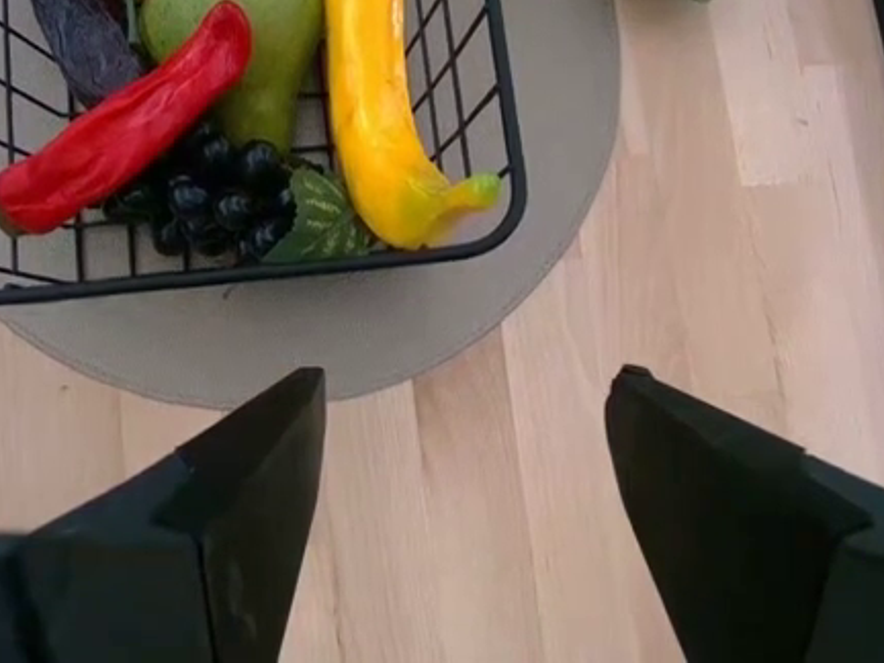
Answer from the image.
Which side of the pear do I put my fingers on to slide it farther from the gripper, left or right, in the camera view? right
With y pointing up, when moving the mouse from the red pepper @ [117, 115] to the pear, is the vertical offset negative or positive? positive
